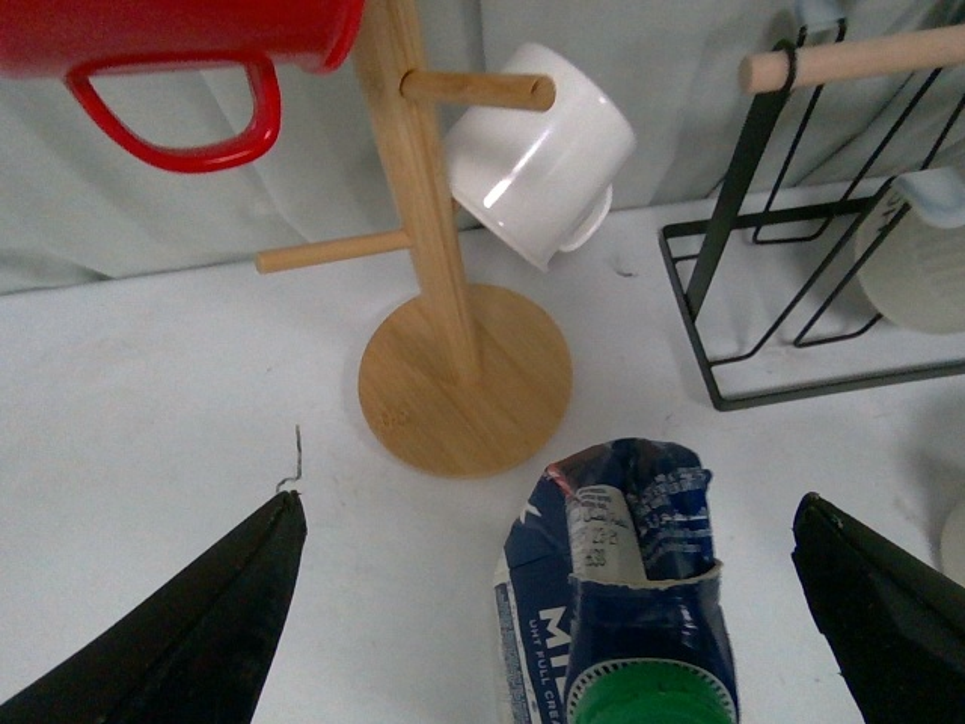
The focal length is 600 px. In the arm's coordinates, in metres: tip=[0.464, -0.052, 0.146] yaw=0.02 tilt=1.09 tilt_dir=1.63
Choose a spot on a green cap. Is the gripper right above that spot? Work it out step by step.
Green cap: at (641, 693)
Spot straight below the gripper: (530, 617)
Error right in the image ~ 0.017 m
Error up in the image ~ -0.028 m
Image right, in the arm's axes = (cos(yaw), sin(yaw)) = (cos(0.02), sin(0.02)) = (1.000, 0.020)
Image up, in the arm's axes = (-sin(yaw), cos(yaw)) = (-0.020, 1.000)
Move = error right * image right + error up * image up = 0.017 * (1.000, 0.020) + (-0.028) * (-0.020, 1.000) = (0.018, -0.028) m
New position = tip + move = (0.464, -0.052) + (0.018, -0.028) = (0.482, -0.080) m
Distance to move = sqrt(0.018**2 + (-0.028)**2) = 0.033 m
Lined up (within 0.02 m)? 0.033 >= 0.02, so no
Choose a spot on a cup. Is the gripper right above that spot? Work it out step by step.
Cup: at (531, 172)
Spot straight below the gripper: (530, 617)
Error right in the image ~ 0.005 m
Error up in the image ~ 0.151 m
Image right, in the arm's axes = (cos(yaw), sin(yaw)) = (cos(0.02), sin(0.02)) = (1.000, 0.020)
Image up, in the arm's axes = (-sin(yaw), cos(yaw)) = (-0.020, 1.000)
Move = error right * image right + error up * image up = 0.005 * (1.000, 0.020) + 0.151 * (-0.020, 1.000) = (0.002, 0.151) m
New position = tip + move = (0.464, -0.052) + (0.002, 0.151) = (0.466, 0.099) m
Distance to move = sqrt(0.002**2 + 0.151**2) = 0.151 m
Lined up (within 0.02 m)? 0.151 >= 0.02, so no
